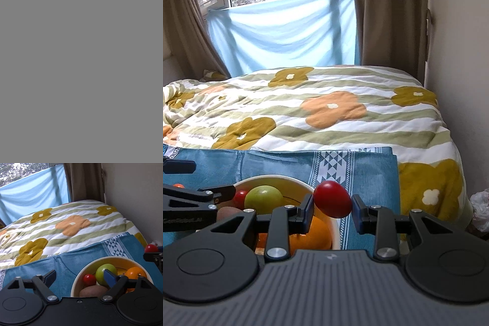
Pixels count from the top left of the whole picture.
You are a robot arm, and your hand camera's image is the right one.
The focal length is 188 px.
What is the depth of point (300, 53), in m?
1.359
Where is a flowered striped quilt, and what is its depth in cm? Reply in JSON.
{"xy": [303, 112], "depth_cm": 77.4}
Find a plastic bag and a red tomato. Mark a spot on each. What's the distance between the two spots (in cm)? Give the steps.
Plastic bag: at (486, 208), depth ~ 46.0 cm
Red tomato: at (332, 199), depth ~ 13.0 cm
Offset in the image plane ~ 56.2 cm
Depth offset = 46.0 - 13.0 = 33.0 cm
Total distance = sqrt(offset in the image plane**2 + depth offset**2) = sqrt(56.2**2 + 33.0**2) = 65.2 cm
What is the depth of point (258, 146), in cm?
63.8
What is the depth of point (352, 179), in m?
0.286
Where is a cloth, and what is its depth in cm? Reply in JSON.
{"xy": [369, 180], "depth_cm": 27.9}
